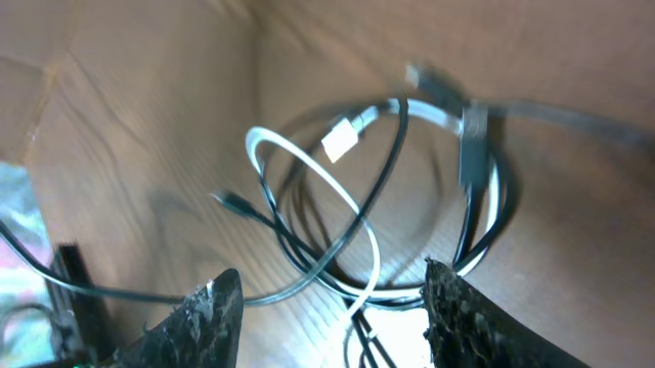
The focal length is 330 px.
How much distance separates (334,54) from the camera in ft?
0.835

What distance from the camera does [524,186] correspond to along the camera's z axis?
17.1 centimetres

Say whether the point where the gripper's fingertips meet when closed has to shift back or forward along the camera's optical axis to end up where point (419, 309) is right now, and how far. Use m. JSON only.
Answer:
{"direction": "forward", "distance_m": 0.097}

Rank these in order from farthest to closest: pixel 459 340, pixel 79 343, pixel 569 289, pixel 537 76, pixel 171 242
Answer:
pixel 79 343, pixel 171 242, pixel 537 76, pixel 569 289, pixel 459 340

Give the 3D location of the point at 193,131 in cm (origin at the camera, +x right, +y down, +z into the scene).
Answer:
(-13.7, -5.4, 34.7)

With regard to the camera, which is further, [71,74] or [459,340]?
[71,74]

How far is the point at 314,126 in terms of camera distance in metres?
0.256

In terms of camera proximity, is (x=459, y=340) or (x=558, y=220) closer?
(x=459, y=340)

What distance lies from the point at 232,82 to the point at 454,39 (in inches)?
8.13

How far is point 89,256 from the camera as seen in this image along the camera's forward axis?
1.473ft

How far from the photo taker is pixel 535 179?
6.63 inches

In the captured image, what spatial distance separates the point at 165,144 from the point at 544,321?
1.235 ft

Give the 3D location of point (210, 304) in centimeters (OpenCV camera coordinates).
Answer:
(-2.8, 3.0, 8.2)

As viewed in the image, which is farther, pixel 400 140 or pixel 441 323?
pixel 400 140

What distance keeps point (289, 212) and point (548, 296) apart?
17.1cm

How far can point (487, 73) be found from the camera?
189mm

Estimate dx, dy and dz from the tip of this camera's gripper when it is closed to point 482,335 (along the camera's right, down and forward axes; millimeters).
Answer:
(35, -1, -23)

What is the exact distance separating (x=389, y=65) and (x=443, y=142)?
0.223 ft

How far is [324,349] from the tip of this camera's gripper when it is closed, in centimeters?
15.0

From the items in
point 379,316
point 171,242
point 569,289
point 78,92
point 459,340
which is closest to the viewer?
point 459,340

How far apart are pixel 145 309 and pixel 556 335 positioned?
0.366 metres

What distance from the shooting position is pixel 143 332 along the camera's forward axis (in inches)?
13.83

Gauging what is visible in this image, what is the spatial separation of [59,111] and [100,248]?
328 mm

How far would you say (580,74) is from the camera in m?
0.164

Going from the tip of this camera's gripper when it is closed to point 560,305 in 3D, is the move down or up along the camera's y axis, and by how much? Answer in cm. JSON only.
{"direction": "down", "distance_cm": 2.3}

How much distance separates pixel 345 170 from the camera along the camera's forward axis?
234 millimetres

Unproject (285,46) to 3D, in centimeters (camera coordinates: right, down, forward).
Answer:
(-3.4, -11.8, 28.7)
